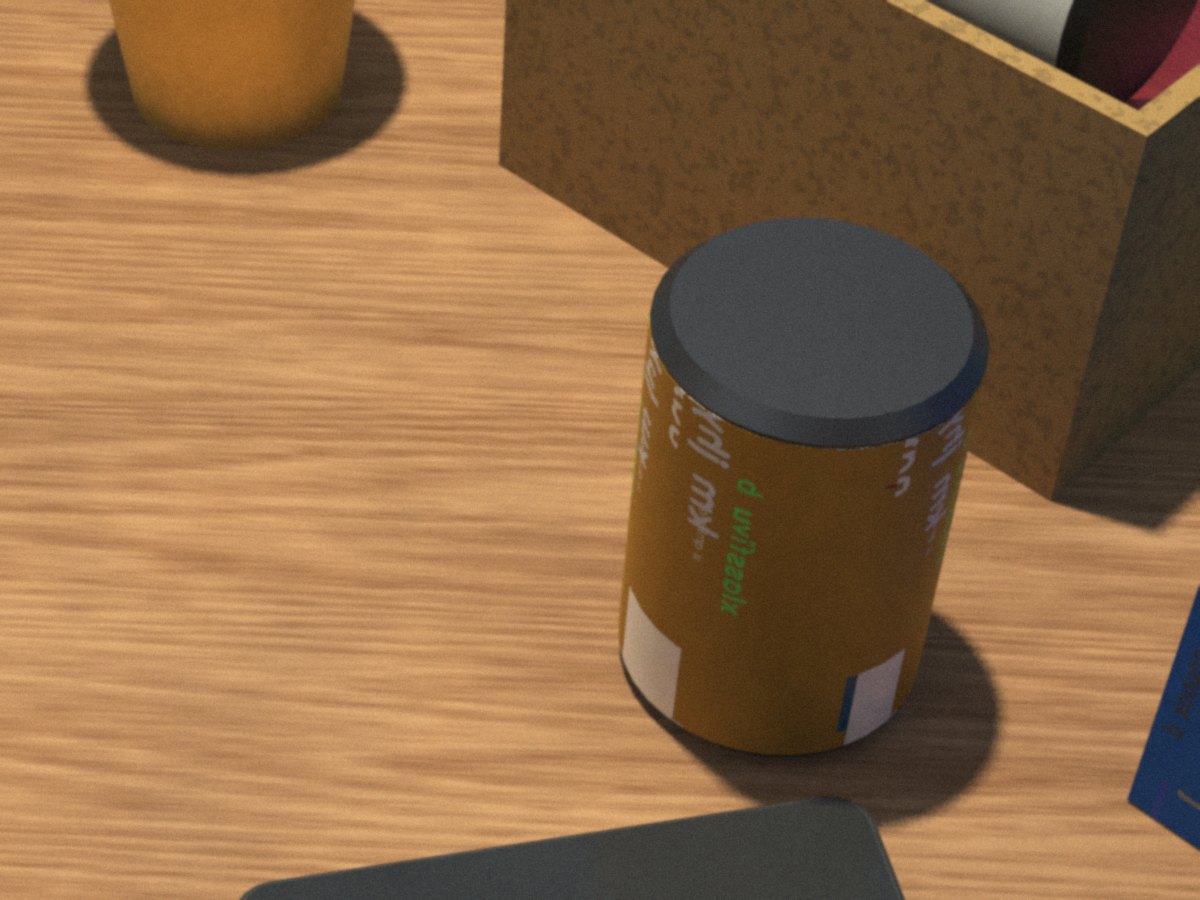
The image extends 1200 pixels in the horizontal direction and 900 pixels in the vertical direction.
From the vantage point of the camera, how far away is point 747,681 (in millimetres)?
572

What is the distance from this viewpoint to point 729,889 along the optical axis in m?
0.56

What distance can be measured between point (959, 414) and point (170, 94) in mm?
304

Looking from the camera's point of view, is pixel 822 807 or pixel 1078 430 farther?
pixel 1078 430

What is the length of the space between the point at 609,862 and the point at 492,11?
0.34m

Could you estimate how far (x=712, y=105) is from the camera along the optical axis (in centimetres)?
67.4

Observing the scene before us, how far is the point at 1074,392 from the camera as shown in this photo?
2.088ft

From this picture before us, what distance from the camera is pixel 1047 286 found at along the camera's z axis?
62.4 centimetres

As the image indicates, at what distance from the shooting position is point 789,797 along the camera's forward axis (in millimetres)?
586

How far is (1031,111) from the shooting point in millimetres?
599

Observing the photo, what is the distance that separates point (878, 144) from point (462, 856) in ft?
0.70

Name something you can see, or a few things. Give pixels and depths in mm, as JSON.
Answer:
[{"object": "can", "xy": [795, 481], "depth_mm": 527}]

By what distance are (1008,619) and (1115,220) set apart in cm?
10.5

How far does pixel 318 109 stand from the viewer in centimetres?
75.4

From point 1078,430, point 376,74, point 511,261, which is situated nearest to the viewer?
point 1078,430

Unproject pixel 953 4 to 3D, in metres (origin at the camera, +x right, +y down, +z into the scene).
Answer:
(0.095, -0.120, 0.674)

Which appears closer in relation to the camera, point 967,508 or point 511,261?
point 967,508

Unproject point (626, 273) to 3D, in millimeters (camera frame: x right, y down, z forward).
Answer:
(8, -51, 719)
